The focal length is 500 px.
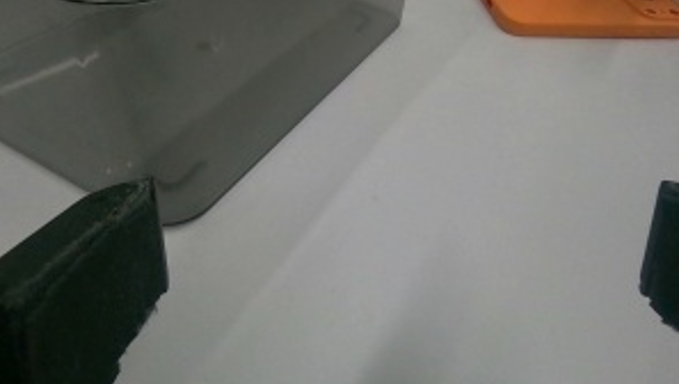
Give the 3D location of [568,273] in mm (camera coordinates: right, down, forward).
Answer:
(98, 34, 209)

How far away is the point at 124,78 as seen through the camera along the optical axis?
148 mm

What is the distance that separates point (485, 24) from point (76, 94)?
27.8 cm

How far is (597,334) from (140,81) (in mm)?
188

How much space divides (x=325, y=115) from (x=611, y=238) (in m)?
0.15

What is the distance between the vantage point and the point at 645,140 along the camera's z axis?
27.3cm

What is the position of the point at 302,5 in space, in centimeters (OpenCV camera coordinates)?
(-1.5, -7.8, 20.5)

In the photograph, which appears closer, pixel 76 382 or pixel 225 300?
pixel 76 382

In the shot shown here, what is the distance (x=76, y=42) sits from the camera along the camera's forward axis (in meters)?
0.14

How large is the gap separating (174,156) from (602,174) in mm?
208

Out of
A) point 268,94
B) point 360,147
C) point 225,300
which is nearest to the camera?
point 225,300

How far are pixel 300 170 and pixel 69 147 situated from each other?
9.6 centimetres

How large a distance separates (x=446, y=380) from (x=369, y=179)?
0.316 ft

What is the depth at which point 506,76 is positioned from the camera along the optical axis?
30.2 cm

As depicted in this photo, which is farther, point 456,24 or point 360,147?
point 456,24

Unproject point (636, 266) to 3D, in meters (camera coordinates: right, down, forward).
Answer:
(0.131, 0.033, 0.214)

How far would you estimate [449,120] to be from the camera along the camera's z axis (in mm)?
269

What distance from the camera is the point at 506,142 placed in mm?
261

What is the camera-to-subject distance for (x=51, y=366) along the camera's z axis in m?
0.06

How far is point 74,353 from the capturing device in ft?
0.21

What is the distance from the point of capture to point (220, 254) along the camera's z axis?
0.20m

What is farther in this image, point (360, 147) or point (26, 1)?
point (360, 147)

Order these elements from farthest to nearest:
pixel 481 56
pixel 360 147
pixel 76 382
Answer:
1. pixel 481 56
2. pixel 360 147
3. pixel 76 382
